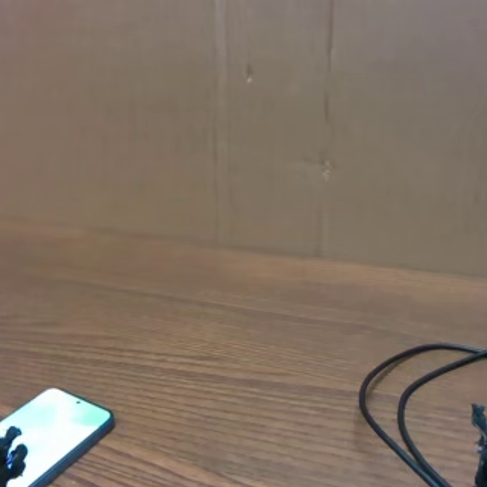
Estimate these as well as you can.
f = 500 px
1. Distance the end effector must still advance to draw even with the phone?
Approx. 21.3 cm.
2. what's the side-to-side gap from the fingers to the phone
13.8 cm left.
